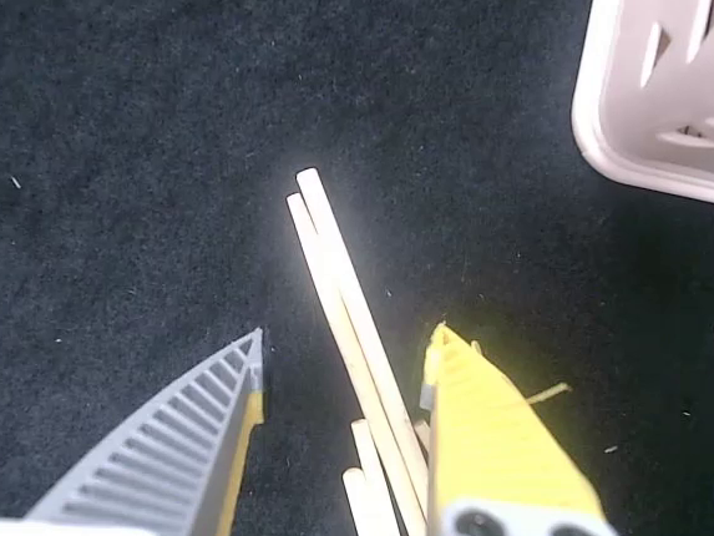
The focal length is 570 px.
Looking through the camera, the spot at pixel (221, 364) is about 117 millimetres away.
Taking depth into account, the spot at pixel (258, 426) and the spot at pixel (64, 469) are 55 millimetres apart.
The image puts the spot at pixel (64, 469) at a depth of 154 millimetres.
The spot at pixel (365, 423) and the spot at pixel (515, 38) sit about 118 millimetres from each other.
The spot at pixel (515, 38) is at a depth of 165 millimetres.
